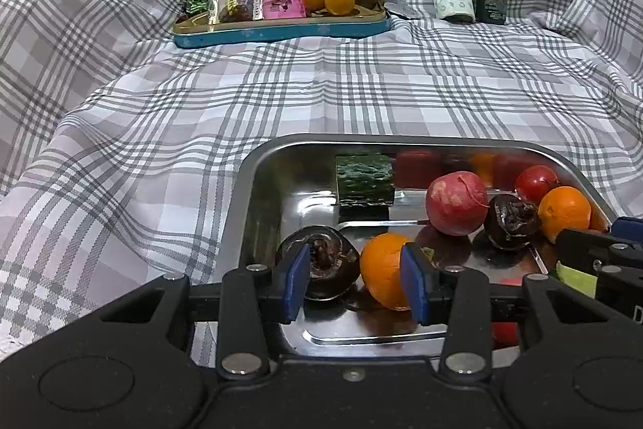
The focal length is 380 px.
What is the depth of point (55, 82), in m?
0.326
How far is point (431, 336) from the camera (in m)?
0.191
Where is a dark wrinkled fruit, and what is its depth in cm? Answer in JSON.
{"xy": [324, 261], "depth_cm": 19.3}
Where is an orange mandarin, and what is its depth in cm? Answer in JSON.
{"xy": [383, 271], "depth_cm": 18.5}
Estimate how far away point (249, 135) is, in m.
0.300
